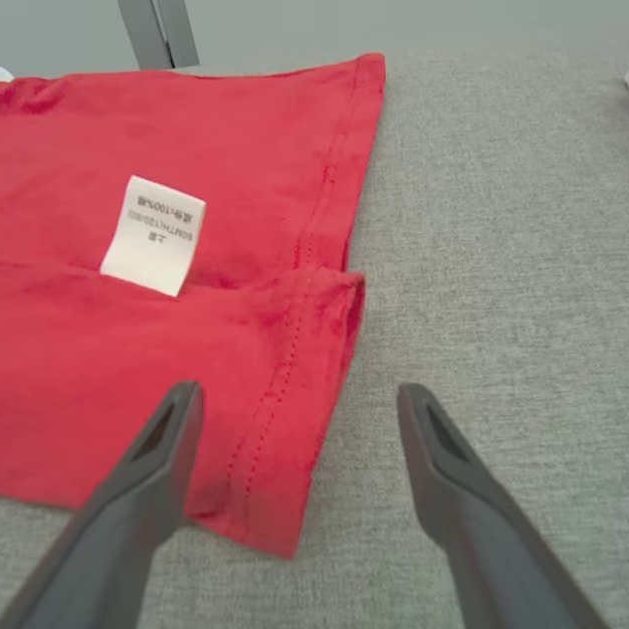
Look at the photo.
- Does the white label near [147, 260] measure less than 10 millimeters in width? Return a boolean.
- false
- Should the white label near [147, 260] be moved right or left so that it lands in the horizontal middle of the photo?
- right
